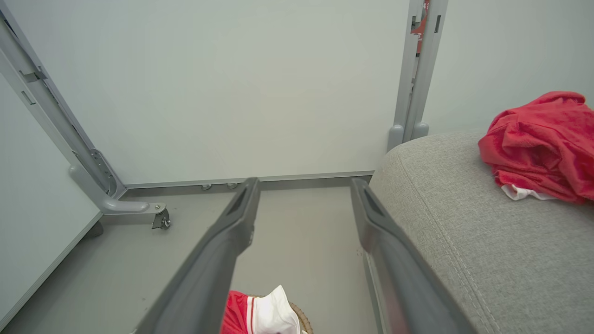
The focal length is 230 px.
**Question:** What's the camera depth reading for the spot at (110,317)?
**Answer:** 19.8 in

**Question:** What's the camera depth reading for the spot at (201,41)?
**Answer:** 21.6 in

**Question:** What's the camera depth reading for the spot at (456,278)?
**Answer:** 8.2 in

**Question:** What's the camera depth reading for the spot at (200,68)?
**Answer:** 22.9 in

